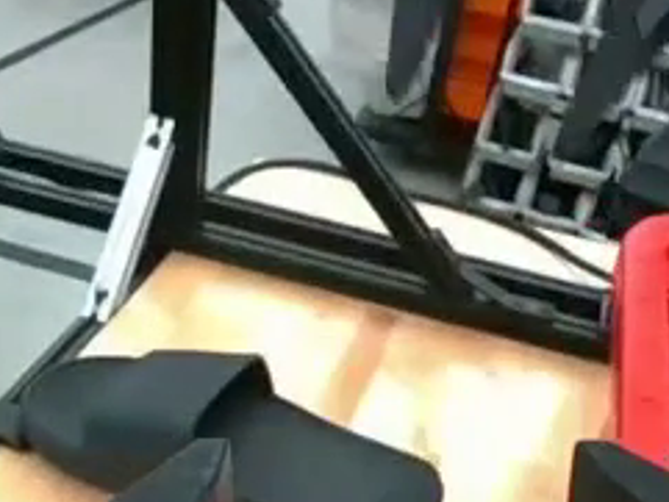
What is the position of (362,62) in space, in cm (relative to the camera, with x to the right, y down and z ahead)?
(10.0, -69.5, 344.9)

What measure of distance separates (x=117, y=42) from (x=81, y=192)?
2.957m

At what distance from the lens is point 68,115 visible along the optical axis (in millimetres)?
2883

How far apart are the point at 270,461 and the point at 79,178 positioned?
359 mm

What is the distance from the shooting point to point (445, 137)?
9.010 feet

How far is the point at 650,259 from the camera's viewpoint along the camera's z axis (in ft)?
1.188

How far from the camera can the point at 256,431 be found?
495 mm

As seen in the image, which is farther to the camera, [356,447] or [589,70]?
[356,447]

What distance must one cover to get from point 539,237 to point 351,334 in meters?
0.228

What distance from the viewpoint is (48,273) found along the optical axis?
2160 millimetres

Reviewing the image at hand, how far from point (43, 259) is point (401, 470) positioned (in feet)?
6.177

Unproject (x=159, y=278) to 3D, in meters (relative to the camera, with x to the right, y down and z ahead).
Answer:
(-0.129, 0.021, 0.664)

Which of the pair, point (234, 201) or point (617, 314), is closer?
point (617, 314)

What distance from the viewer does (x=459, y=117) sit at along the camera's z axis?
2.705 metres

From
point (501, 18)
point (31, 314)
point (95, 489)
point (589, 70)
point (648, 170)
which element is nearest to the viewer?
point (589, 70)

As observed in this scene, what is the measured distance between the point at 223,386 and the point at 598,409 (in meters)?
0.265

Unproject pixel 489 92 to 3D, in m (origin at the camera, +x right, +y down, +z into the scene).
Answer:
(0.411, -0.416, 2.467)

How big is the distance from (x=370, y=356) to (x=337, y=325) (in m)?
0.040

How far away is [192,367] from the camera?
48.9 cm

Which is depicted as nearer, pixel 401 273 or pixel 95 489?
pixel 95 489

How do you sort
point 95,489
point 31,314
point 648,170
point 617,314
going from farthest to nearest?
point 31,314 → point 648,170 → point 95,489 → point 617,314

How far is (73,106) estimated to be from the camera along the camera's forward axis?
2953 mm

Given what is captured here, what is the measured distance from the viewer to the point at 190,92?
642mm
